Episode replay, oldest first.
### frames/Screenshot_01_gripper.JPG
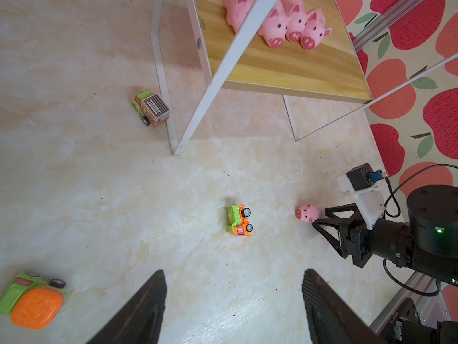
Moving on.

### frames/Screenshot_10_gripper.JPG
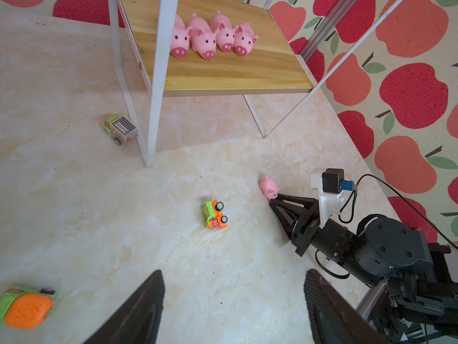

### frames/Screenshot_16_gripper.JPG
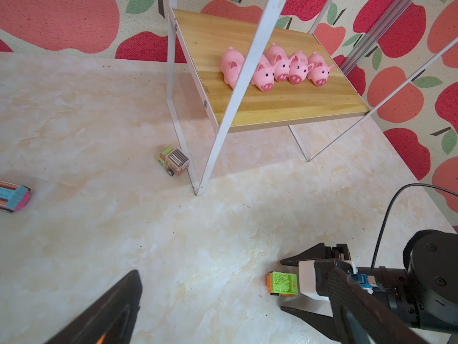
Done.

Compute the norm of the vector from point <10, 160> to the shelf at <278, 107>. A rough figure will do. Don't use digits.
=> three hundred sixty-five millimetres
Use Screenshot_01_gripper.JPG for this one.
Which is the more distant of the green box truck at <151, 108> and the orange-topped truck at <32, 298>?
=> the green box truck
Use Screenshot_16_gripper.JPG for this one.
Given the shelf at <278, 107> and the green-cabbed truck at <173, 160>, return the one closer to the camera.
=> the shelf
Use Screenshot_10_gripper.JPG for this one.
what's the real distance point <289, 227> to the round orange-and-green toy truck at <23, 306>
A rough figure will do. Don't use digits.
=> three hundred sixty-three millimetres
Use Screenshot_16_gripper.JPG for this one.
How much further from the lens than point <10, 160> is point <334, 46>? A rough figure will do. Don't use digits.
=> three hundred seventy-seven millimetres
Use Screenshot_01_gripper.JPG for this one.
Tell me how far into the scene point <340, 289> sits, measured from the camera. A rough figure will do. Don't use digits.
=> three hundred eighty-seven millimetres
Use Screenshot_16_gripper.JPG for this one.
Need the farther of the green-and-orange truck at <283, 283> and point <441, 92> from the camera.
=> point <441, 92>
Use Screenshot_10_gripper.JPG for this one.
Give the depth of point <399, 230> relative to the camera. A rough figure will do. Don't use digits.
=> two hundred forty-two millimetres
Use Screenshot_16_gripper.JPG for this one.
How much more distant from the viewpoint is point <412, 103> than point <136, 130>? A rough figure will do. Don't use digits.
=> two hundred fifty-one millimetres
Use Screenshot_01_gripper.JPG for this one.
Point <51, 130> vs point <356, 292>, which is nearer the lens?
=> point <51, 130>
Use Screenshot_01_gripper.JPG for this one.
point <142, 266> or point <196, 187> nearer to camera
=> point <142, 266>
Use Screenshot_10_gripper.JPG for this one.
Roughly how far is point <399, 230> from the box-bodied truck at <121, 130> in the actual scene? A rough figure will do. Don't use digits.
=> four hundred fourteen millimetres
